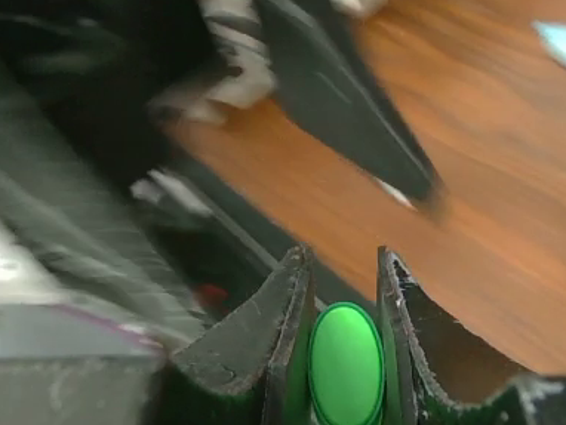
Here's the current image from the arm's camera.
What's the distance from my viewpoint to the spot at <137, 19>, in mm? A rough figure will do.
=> 167
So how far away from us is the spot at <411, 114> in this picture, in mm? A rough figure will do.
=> 446
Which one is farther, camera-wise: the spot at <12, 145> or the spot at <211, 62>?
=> spot at <211, 62>
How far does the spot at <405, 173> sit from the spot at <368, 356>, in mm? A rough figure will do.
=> 74
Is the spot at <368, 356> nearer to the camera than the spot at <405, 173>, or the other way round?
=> spot at <368, 356>
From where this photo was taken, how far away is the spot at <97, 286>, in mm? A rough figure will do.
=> 162
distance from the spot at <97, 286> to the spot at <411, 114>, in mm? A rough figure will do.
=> 334
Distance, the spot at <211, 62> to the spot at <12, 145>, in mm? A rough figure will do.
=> 79
